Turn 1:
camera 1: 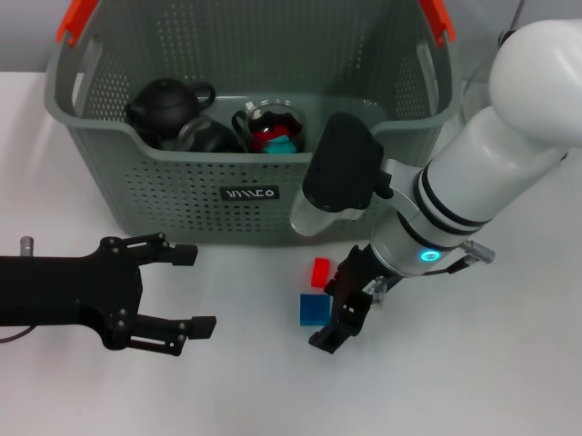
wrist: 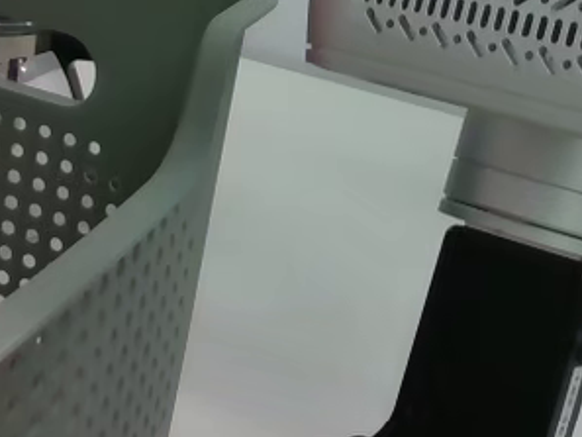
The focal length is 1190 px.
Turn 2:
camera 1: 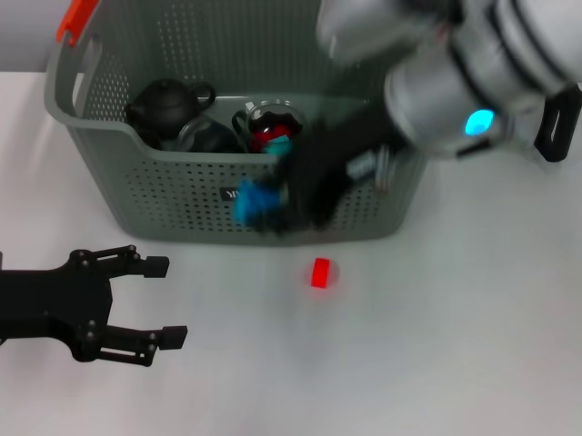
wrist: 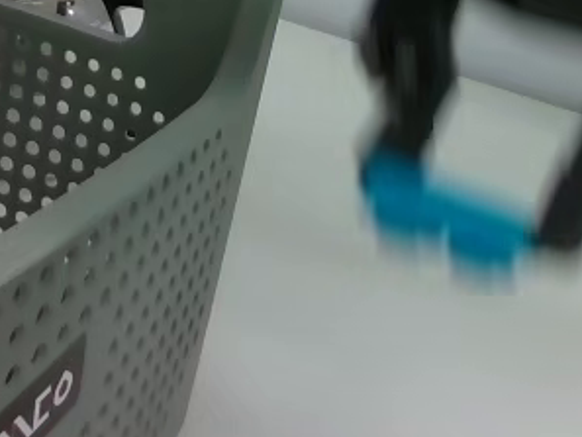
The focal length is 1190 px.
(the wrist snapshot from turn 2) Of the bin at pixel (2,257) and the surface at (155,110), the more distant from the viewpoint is the surface at (155,110).
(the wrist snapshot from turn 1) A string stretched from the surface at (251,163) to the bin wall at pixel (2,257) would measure 12.0 inches.
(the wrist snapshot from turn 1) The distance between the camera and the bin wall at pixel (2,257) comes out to 17.7 inches.
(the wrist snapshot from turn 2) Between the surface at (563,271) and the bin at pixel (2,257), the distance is 17.9 inches.
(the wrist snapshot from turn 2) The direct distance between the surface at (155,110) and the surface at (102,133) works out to 1.0 inches.
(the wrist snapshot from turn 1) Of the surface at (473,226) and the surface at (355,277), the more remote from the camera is the surface at (355,277).
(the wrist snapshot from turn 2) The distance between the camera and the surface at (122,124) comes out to 17.6 inches.
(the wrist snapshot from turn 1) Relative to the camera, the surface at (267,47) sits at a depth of 36.9 inches.
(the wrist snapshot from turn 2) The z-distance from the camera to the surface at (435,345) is 21.4 inches.
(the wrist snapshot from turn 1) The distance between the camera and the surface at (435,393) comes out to 12.0 inches.
